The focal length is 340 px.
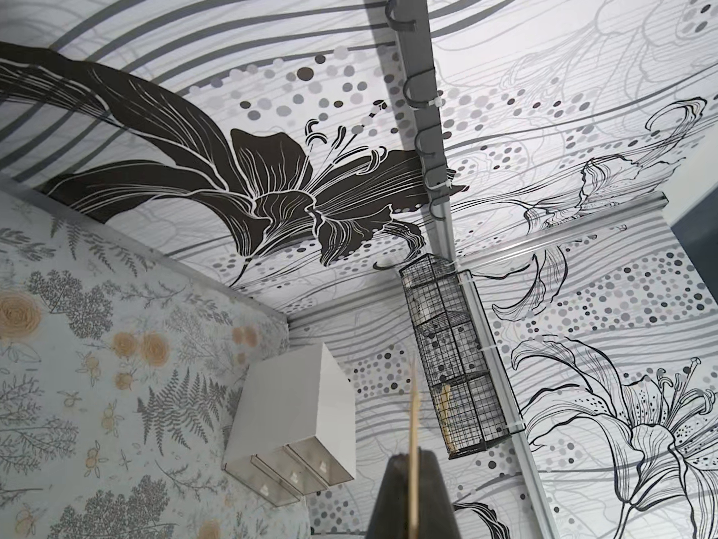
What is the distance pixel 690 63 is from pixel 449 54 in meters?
0.36

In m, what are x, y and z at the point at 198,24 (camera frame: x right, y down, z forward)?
(-0.132, -0.194, 0.312)

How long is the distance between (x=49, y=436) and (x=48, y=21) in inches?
12.66

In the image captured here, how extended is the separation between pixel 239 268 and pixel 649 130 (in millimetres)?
747

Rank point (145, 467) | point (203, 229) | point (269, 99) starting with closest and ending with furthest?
1. point (269, 99)
2. point (145, 467)
3. point (203, 229)

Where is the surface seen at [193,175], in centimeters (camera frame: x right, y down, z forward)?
(-19.8, -10.7, 45.0)

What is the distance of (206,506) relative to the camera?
18.42 inches

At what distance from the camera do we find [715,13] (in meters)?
0.35

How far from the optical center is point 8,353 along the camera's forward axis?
336 mm

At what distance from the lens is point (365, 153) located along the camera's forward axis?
0.47 metres

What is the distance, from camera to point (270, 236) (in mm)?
592

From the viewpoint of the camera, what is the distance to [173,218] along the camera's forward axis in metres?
0.51

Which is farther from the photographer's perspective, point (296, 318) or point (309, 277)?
point (296, 318)

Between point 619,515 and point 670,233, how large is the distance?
57.9cm

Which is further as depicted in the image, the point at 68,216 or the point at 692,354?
the point at 692,354

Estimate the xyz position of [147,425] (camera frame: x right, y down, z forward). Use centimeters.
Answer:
(-24.1, 17.1, 43.0)

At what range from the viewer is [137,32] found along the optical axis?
310mm

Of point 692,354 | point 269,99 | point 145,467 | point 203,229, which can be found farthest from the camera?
point 692,354

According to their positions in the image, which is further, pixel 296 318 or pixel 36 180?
pixel 296 318

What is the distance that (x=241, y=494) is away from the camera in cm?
53.1

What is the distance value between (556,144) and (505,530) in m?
0.67

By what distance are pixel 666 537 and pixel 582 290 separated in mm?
452

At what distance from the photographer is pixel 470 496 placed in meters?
0.65
